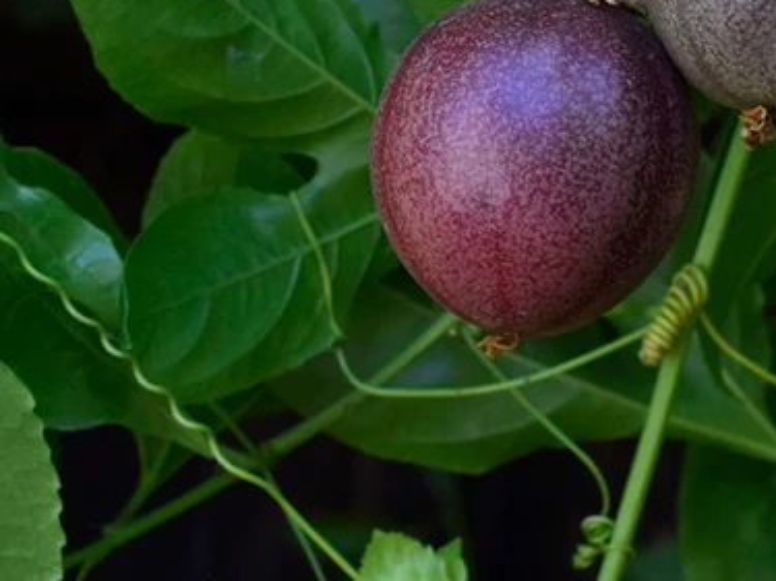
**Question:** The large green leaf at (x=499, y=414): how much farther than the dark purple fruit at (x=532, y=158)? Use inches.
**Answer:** ~4.2 in

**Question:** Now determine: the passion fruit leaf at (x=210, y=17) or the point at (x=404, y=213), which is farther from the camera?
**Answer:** The passion fruit leaf at (x=210, y=17)

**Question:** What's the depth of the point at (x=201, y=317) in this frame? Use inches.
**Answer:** ~14.8 in

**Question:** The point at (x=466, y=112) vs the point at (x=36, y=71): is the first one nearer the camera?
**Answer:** Yes

